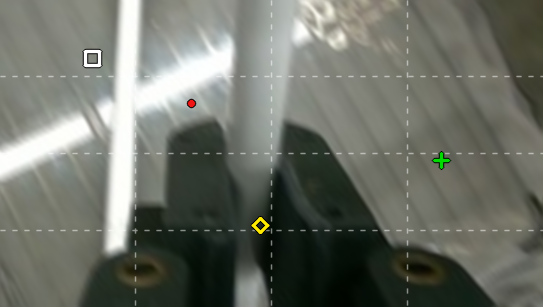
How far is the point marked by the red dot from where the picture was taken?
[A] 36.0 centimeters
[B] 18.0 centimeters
[B] 18.0 centimeters

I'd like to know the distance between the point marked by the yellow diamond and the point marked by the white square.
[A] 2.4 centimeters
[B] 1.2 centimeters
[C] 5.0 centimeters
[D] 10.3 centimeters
[D] 10.3 centimeters

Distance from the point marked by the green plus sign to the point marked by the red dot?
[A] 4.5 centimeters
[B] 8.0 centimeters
[B] 8.0 centimeters

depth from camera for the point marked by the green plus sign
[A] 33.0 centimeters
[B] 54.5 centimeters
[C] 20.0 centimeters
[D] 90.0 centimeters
[C] 20.0 centimeters

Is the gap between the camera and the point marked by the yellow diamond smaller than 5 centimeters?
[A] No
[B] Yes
[A] No

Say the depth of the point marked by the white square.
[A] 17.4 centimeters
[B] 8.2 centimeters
[A] 17.4 centimeters

